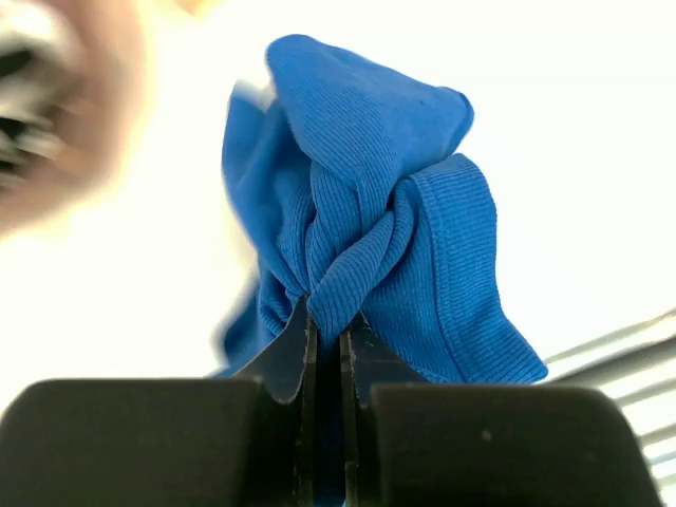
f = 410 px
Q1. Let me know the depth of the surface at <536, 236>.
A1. The depth is 0.274 metres.

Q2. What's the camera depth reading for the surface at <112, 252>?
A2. About 0.306 metres.

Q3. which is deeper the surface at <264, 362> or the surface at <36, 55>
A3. Farther: the surface at <36, 55>

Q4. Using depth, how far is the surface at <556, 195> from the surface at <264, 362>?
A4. Roughly 0.251 metres.

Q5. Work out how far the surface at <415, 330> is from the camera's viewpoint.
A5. About 0.129 metres from the camera.

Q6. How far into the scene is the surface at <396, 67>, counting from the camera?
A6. The surface at <396, 67> sits about 0.278 metres away.

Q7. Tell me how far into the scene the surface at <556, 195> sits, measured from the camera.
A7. 0.272 metres or so.

